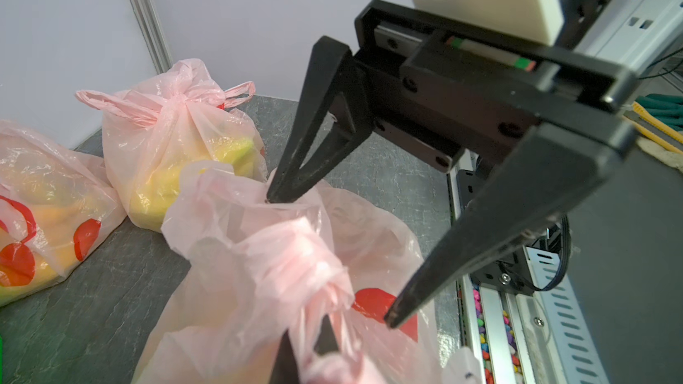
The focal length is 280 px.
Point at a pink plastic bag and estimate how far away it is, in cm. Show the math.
Pixel: (171, 124)
Opposite edges: (106, 165), (242, 112)
Apparent size = sqrt((242 - 106)^2 + (165 - 112)^2) = 146 px
True size ≈ 20.2 cm
Depth = focal length * true size / apparent size = 280 * 20.2 / 146 = 38.7 cm
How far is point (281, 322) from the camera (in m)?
0.090
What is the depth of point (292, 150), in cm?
12.8
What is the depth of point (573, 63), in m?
0.086
